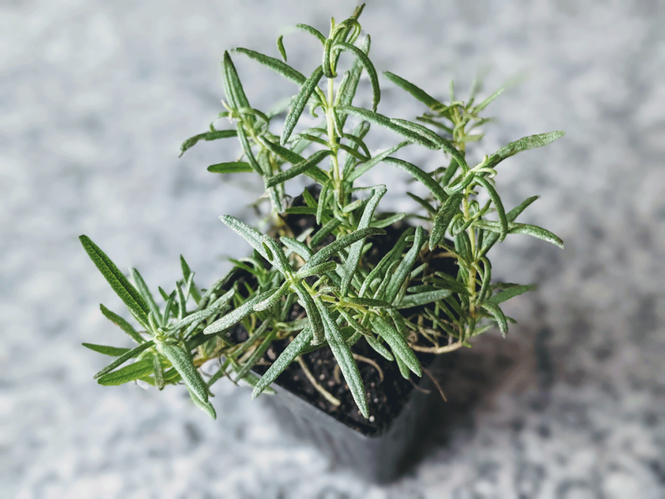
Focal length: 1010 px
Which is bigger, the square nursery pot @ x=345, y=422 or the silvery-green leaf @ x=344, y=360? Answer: the square nursery pot
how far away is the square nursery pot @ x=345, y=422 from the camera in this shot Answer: about 30.3cm
